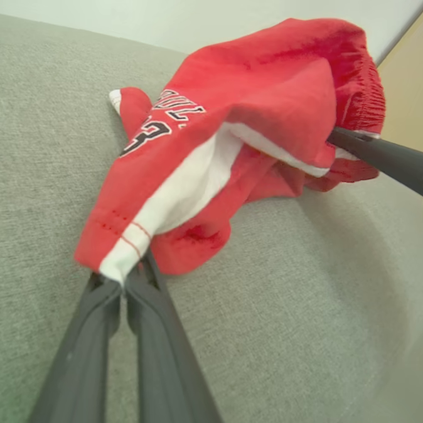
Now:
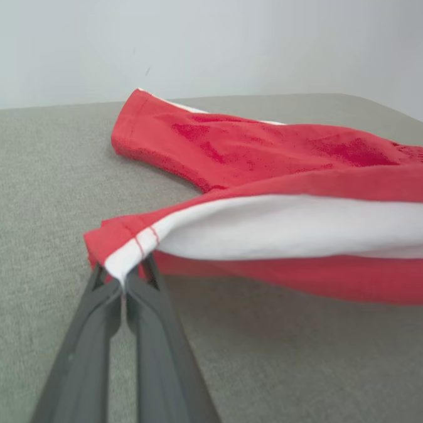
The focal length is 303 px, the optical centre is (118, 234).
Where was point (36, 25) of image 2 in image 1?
out of view
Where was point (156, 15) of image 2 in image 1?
out of view
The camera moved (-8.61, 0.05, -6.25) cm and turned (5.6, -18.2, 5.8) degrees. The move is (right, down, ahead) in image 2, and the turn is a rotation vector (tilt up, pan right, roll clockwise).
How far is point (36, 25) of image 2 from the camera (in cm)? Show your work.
Same point in image 1: out of view, so can't triangulate
Estimated depth ≈ 45.5 cm
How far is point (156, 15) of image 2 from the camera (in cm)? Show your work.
Same point in image 1: out of view, so can't triangulate
Estimated depth ≈ 50.6 cm
